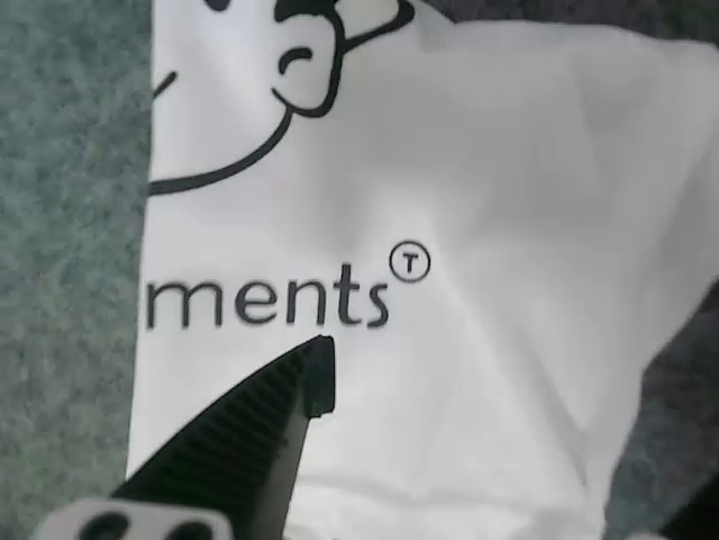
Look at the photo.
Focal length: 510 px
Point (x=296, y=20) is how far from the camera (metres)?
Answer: The camera is 0.142 metres from point (x=296, y=20).
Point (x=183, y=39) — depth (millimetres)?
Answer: Approximately 147 millimetres.
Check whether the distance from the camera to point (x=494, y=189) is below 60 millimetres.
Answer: no
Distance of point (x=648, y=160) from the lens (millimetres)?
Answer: I'd say 143 millimetres.
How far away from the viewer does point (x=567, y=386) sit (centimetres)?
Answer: It's 16.2 centimetres away.
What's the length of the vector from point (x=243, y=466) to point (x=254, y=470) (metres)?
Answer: Best guess: 0.002 metres.
